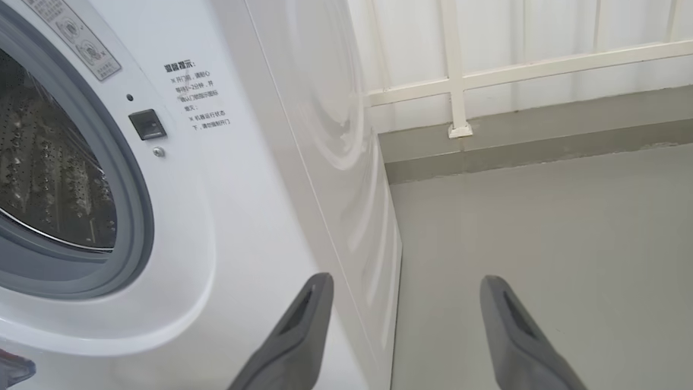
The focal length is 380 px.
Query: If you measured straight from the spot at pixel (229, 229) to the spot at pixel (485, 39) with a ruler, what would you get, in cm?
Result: roughly 93.5 cm
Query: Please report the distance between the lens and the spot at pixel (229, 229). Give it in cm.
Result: That's 33.8 cm.
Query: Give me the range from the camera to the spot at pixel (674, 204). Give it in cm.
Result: Around 70.2 cm.
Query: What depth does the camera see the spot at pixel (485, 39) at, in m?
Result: Approximately 1.007 m.
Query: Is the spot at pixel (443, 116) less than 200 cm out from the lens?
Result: yes
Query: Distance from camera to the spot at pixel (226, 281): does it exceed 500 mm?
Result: no
